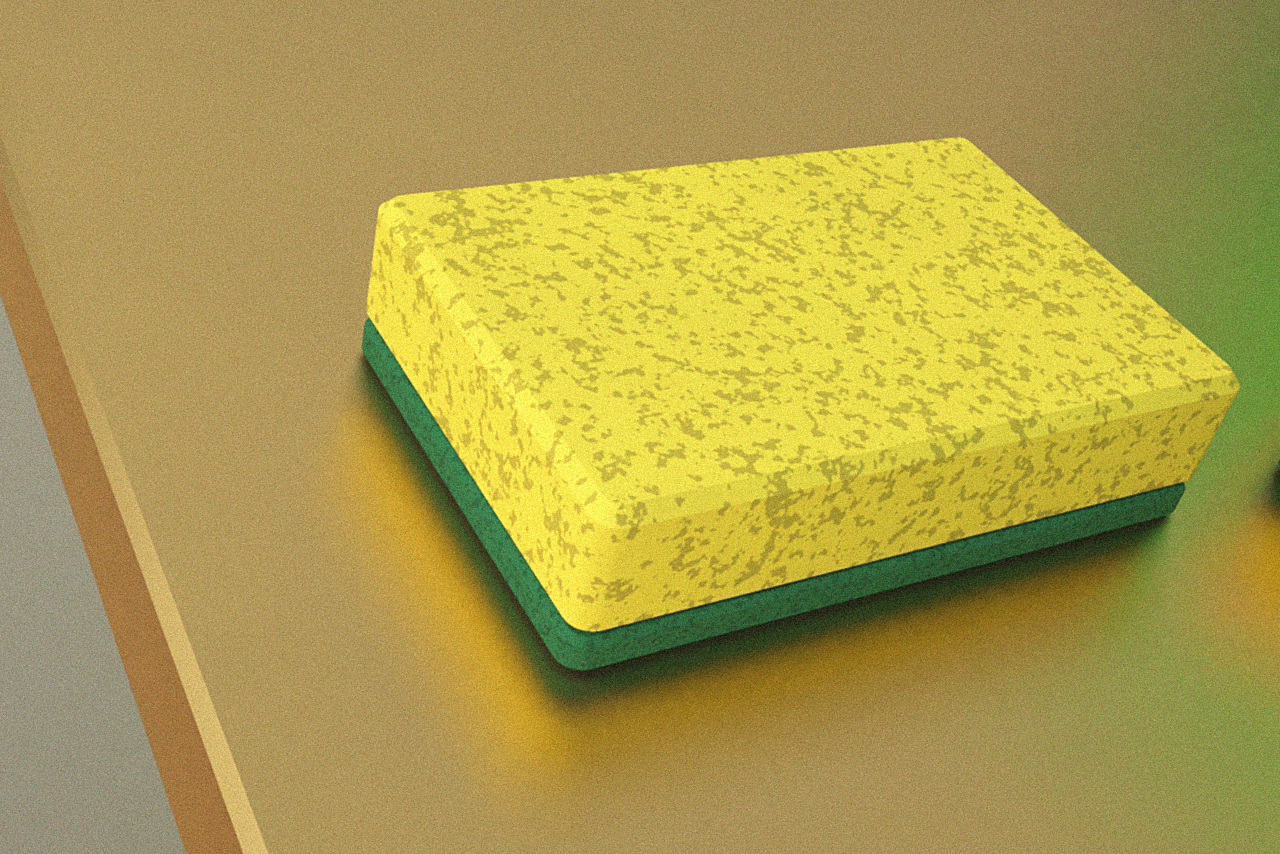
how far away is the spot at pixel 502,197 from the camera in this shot Approximately 0.244 m.
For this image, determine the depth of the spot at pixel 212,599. Roughly 0.209 m from the viewpoint.
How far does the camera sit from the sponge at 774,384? It's roughly 0.221 m from the lens.
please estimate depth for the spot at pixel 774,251 Estimated at 0.247 m.
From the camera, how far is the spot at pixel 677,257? 0.241 m, roughly.
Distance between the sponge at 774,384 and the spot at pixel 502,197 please My estimate is 0.052 m.
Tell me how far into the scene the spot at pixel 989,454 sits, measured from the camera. Around 0.225 m.
